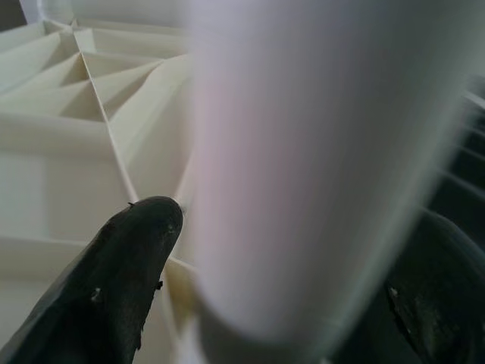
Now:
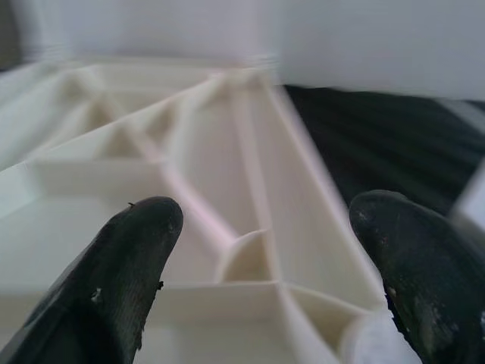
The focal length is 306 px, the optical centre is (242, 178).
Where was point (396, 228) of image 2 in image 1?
on the gripper
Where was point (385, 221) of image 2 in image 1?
on the gripper
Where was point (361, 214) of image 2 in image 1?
on the gripper
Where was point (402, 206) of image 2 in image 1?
on the gripper
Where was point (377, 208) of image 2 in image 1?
on the gripper
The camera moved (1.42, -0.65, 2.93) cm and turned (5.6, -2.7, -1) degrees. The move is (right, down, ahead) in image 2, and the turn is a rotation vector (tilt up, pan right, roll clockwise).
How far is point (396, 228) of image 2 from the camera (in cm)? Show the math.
Same point in image 1: it moves with the camera, so can't triangulate
Depth by eye ≈ 7.8 cm
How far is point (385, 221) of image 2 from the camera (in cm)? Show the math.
Same point in image 1: it moves with the camera, so can't triangulate
Depth by eye ≈ 8.2 cm
